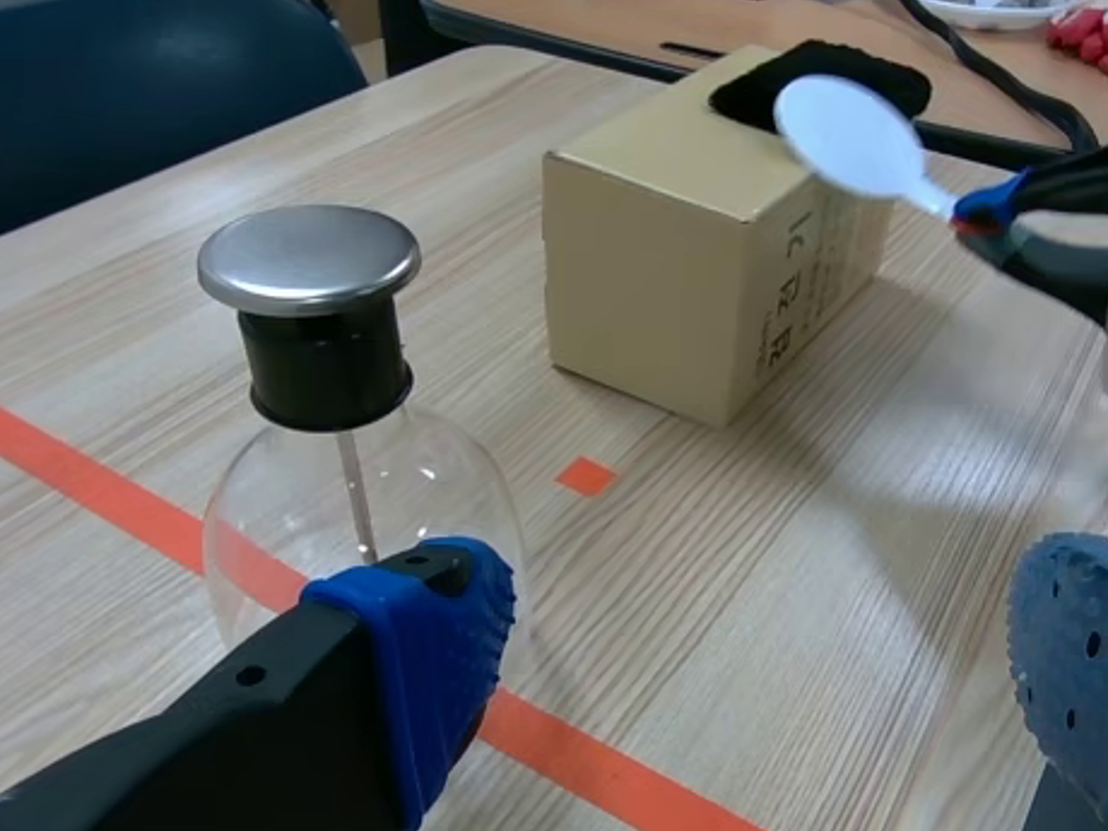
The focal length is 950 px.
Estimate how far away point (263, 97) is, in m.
0.649
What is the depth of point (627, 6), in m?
0.855
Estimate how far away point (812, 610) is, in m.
0.350
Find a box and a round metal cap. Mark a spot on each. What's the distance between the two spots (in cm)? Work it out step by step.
Box: at (704, 256), depth ≈ 37.5 cm
Round metal cap: at (285, 261), depth ≈ 21.3 cm
Offset in the image plane ≈ 11.0 cm
Depth offset = 37.5 - 21.3 = 16.2 cm
Distance = √(offset in the image plane² + depth offset²) = √(11.0² + 16.2²) = 19.6 cm
